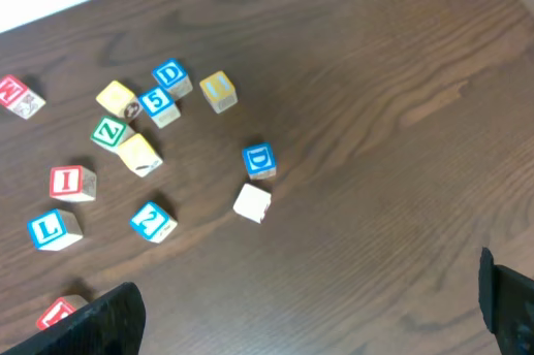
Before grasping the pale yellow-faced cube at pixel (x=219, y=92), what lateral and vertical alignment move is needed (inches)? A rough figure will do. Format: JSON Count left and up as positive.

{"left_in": 4, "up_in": 0}

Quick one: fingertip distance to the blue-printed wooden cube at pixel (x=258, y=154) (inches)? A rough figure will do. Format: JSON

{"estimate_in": 11}

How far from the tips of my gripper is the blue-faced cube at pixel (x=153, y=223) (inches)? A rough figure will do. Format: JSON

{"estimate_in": 11}

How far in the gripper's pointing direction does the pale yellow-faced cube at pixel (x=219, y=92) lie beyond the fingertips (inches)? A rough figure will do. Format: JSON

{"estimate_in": 13}

